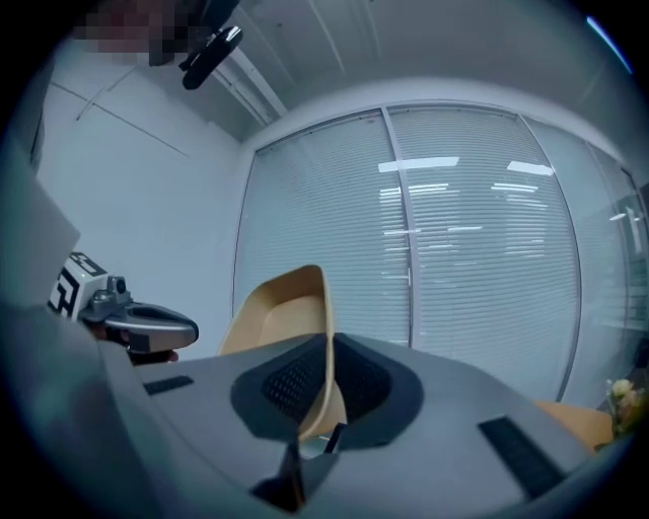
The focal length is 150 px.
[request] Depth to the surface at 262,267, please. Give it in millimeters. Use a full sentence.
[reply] In camera coordinates, the surface at 262,267 has a depth of 878 mm.
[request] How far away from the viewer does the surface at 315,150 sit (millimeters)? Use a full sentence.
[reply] The camera is separated from the surface at 315,150 by 891 mm.
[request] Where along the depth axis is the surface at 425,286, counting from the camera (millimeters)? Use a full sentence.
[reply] The estimated depth of the surface at 425,286 from the camera is 559 mm.
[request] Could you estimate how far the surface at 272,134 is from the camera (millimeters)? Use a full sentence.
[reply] Relative to the camera, the surface at 272,134 sits at a depth of 1069 mm.
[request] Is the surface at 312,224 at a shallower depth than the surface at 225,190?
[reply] yes
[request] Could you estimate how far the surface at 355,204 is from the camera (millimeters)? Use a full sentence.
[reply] The distance from the camera to the surface at 355,204 is 739 mm.
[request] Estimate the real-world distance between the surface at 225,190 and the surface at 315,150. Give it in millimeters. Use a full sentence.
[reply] From the surface at 225,190 to the surface at 315,150 it is 833 mm.
